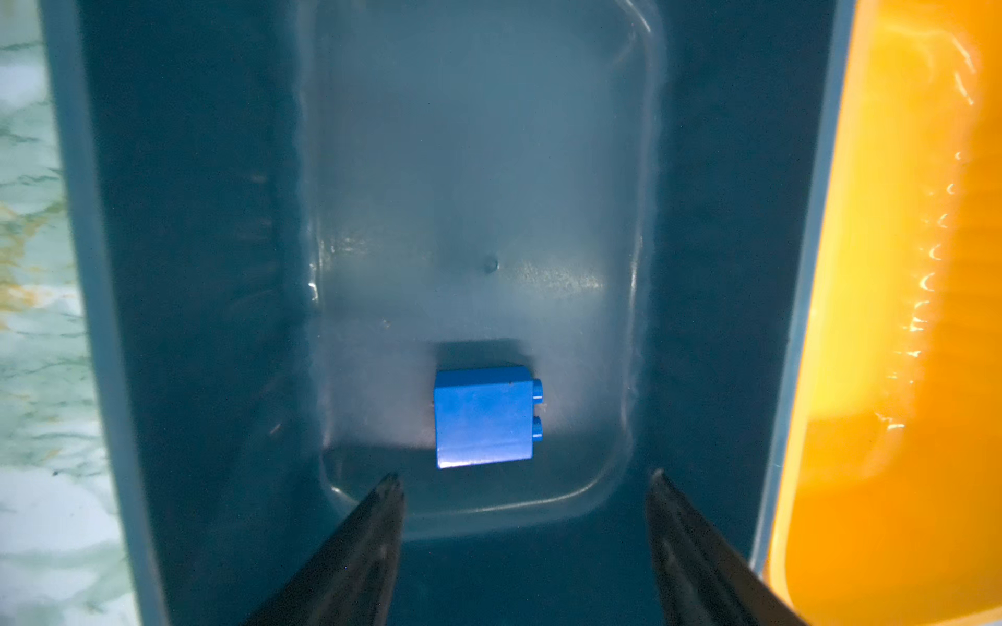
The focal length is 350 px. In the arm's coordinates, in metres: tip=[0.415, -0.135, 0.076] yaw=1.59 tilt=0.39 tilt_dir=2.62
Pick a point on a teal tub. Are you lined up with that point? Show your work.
Teal tub: at (189, 325)
Where the gripper would land: (492, 413)
Gap right in the picture: about -0.077 m
Gap up in the picture: about 0.044 m
Picture right, in the arm's axes = (cos(yaw), sin(yaw)) = (cos(1.59), sin(1.59)) = (-0.019, 1.000)
Picture up, in the arm's axes = (-sin(yaw), cos(yaw)) = (-1.000, -0.019)
Move = gap right * picture right + gap up * picture up = -0.077 * (-0.019, 1.000) + 0.044 * (-1.000, -0.019) = (-0.043, -0.078) m
Goal = tip + move = (0.415, -0.135) + (-0.043, -0.078) = (0.372, -0.213) m
Distance to move = sqrt((-0.043)^2 + (-0.078)^2) = 0.089 m
Lined up (within 0.02 m)? 0.089 >= 0.02, so no
